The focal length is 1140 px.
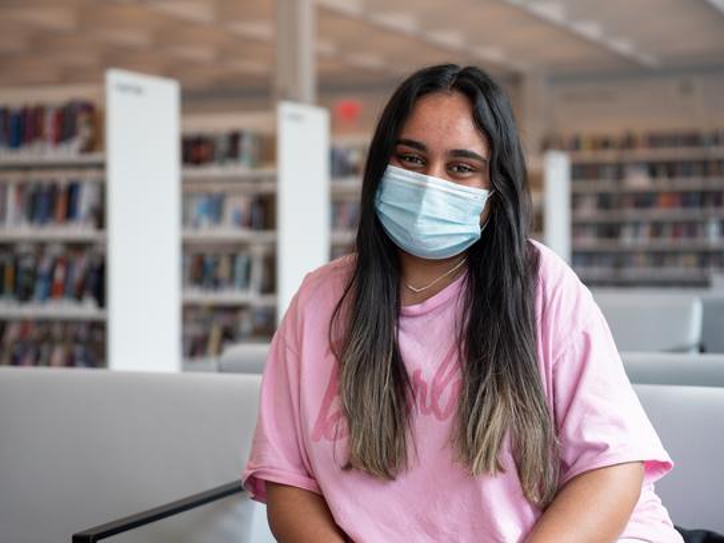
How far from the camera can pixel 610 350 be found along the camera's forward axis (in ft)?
5.74

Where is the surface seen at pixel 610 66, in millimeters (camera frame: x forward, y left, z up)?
(14877, -3242, 2684)

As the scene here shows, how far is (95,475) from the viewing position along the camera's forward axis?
101 inches

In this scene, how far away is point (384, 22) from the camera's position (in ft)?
37.5

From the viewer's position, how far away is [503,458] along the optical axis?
1.70m

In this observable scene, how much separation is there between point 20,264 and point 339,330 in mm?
4212

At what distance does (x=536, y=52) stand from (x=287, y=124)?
7.89 metres

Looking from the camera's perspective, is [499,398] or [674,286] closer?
[499,398]

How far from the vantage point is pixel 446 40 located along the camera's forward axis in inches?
500

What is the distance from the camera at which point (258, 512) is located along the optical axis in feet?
7.98

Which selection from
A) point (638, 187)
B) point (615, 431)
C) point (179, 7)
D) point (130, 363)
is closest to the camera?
point (615, 431)

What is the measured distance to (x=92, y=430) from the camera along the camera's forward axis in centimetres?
260

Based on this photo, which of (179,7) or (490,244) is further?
(179,7)

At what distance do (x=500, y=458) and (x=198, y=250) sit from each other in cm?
557

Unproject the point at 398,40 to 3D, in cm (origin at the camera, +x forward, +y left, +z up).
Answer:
(1334, -42, 270)

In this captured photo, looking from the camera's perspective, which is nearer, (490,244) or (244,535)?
(490,244)

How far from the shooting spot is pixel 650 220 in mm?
13541

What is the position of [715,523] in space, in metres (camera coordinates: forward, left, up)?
(2.23, -0.69, -0.49)

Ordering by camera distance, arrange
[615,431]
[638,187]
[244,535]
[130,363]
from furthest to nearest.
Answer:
[638,187], [130,363], [244,535], [615,431]

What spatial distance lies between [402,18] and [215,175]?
18.0 feet

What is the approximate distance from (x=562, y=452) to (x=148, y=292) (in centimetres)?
409

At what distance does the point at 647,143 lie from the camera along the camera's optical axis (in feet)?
44.1

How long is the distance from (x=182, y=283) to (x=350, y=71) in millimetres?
9308
